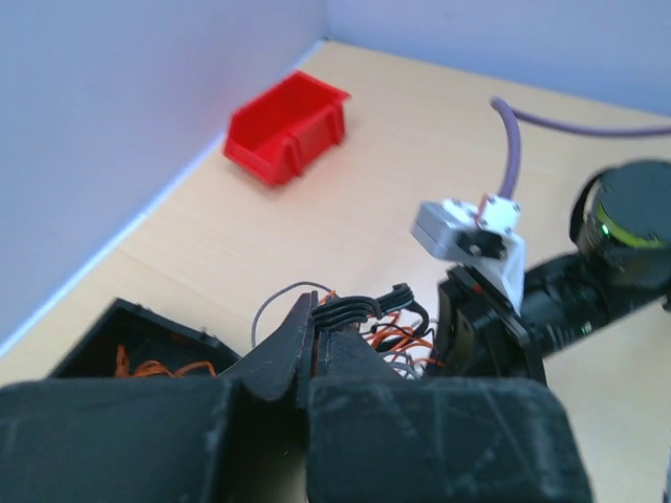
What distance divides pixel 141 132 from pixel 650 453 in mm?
705

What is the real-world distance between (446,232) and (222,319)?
35.3 cm

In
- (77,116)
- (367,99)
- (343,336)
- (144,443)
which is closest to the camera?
(144,443)

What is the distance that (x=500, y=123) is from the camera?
0.667 m

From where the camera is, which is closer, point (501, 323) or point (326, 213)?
point (501, 323)

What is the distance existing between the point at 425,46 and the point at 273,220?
0.481 meters

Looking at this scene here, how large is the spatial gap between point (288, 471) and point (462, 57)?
2.768 ft

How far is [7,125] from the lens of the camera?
1.400 feet

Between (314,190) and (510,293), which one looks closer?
(510,293)

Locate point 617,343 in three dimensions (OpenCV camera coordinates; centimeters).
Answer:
(30.8, 9.5, 44.9)

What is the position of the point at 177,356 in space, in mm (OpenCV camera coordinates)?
(-189, 117, 481)

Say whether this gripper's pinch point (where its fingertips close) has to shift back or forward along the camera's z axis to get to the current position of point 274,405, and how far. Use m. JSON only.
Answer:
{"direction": "back", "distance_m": 0.105}

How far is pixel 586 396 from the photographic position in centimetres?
42.1

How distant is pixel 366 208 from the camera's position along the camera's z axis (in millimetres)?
591

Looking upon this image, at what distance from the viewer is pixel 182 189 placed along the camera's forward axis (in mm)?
648

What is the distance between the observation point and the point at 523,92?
0.707m

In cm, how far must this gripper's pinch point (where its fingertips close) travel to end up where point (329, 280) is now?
38.0

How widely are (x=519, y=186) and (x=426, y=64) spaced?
13.45 inches

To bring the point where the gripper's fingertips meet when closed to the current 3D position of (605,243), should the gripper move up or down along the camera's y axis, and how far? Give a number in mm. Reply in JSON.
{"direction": "up", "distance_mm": 24}

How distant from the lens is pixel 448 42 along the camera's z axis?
2.486ft

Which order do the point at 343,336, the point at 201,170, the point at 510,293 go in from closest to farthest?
the point at 343,336
the point at 510,293
the point at 201,170

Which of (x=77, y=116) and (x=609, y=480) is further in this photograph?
(x=77, y=116)

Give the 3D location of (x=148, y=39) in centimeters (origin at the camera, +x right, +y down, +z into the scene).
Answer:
(-24.6, -28.3, 52.6)

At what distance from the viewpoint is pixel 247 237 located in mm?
581

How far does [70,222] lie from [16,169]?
9.8 cm

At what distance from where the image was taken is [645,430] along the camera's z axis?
39.9cm

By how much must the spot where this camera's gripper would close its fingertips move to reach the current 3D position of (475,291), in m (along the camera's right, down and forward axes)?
(0.096, 0.006, 0.121)
